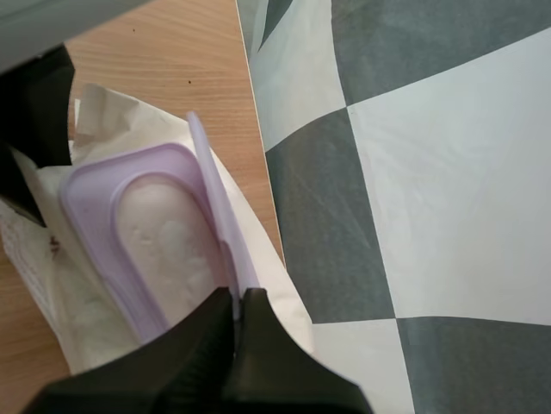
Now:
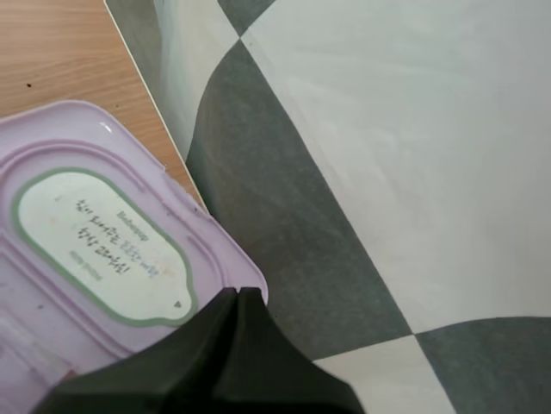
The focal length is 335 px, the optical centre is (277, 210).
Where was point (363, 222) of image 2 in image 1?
[387, 243]
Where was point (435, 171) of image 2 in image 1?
[441, 227]
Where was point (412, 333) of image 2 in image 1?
[395, 317]
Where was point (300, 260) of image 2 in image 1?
[335, 255]
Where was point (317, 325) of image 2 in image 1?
[331, 300]
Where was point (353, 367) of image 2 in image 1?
[347, 333]
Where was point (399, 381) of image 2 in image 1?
[377, 347]
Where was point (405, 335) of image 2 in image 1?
[390, 318]
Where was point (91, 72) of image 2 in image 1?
[226, 82]
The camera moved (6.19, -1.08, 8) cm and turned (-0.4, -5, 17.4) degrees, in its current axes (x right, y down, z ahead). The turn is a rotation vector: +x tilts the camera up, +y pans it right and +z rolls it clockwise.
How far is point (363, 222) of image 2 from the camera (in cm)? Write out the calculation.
Match in image 1: (387, 243)
Lens distortion: small
Without the rotation = (387, 243) rotated by (0.4, 5, -17.4) degrees = (425, 202)
Shift in x = 425 - 363 = 62 px
Pixels from centre = 425 - 277 = 148 px
Depth = (focal length * move right - pixels from centre * move ahead) / shift = (335 * 6.19 - 148 * 8) / 62 = (2073.65 - 1184) / 62 = 889.65 / 62 = 14.3 cm
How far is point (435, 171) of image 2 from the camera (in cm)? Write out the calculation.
Match in image 1: (441, 227)
Lens distortion: small
Without the rotation = (441, 227) rotated by (0.4, 5, -17.4) degrees = (476, 169)
Shift in x = 476 - 435 = 41 px
Pixels from centre = 476 - 277 = 199 px
Depth = (focal length * move right - pixels from centre * move ahead) / shift = (335 * 6.19 - 199 * 8) / 41 = (2073.65 - 1592) / 41 = 481.65 / 41 = 11.7 cm
